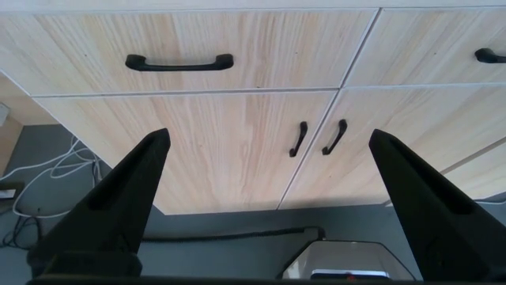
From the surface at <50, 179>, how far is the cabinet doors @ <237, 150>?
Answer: Approx. 94.9 cm.
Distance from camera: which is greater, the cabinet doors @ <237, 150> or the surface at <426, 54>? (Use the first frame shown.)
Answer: The cabinet doors @ <237, 150>.
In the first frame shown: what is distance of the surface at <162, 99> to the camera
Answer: Approx. 38.8 cm.
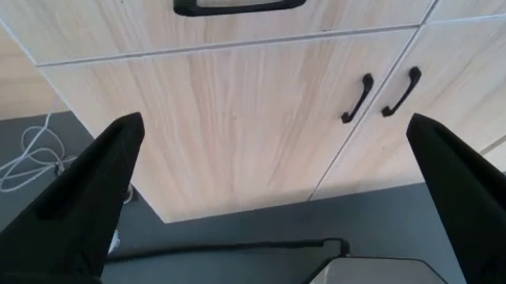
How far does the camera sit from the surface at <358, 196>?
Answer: Approx. 112.2 cm.
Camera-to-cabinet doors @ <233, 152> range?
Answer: Approx. 64.6 cm.
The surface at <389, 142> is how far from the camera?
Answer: Approx. 74.5 cm.
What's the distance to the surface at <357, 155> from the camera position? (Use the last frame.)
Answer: Approx. 77.5 cm.
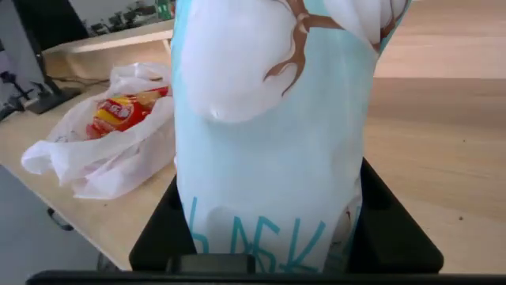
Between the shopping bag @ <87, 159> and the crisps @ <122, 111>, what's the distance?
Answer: Approx. 16.1 cm.
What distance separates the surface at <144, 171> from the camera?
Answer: Approx. 43.2 cm.
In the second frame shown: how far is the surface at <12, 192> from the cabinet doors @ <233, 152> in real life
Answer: Approx. 80.3 cm.
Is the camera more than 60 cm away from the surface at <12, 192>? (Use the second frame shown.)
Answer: Yes.
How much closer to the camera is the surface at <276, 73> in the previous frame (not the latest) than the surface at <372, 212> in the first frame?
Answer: 64.9 cm.
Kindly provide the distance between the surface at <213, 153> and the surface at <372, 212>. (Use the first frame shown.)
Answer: Approx. 83.5 cm.
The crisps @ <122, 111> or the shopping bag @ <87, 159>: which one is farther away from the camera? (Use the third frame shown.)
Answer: The crisps.
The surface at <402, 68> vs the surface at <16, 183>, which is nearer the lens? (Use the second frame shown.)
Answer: The surface at <402, 68>.
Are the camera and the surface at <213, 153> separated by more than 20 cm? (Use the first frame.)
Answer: Yes.
